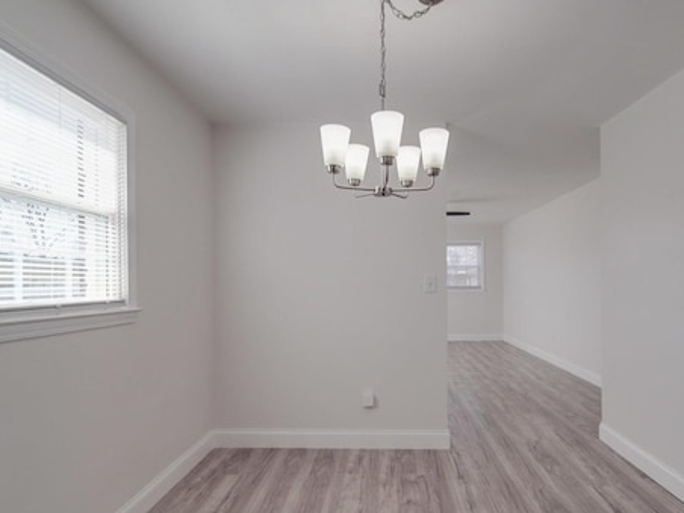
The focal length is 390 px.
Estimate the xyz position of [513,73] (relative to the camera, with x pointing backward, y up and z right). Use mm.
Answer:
(-2266, 1063, 1020)

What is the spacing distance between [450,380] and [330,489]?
288 centimetres

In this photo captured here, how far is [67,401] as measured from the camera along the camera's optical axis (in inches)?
67.3

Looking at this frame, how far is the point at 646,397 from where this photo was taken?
2311mm

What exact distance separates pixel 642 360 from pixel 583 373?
2.65m

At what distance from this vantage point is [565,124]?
2.94 metres

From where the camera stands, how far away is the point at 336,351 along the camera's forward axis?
2.97 metres

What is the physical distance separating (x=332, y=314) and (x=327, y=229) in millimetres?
651

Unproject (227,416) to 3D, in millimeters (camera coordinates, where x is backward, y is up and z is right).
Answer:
(-3041, -1251, -859)

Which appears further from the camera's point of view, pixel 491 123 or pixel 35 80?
pixel 491 123

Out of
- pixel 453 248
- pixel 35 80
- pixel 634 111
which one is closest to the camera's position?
pixel 35 80

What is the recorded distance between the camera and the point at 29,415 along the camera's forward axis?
1.55m

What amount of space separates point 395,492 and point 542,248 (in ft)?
16.7

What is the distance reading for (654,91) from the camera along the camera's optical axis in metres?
2.34

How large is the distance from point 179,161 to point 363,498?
2395 millimetres

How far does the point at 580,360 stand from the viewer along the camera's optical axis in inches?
188

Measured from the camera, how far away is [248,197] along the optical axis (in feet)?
10.3

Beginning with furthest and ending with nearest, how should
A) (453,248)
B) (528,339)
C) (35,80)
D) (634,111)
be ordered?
(453,248)
(528,339)
(634,111)
(35,80)

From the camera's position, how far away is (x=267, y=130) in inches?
124

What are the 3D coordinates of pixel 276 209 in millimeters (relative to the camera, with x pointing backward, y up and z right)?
(-3099, 346, -478)

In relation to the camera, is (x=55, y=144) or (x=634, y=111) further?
(x=634, y=111)

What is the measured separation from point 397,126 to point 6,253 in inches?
59.0

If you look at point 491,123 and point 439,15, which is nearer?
point 439,15
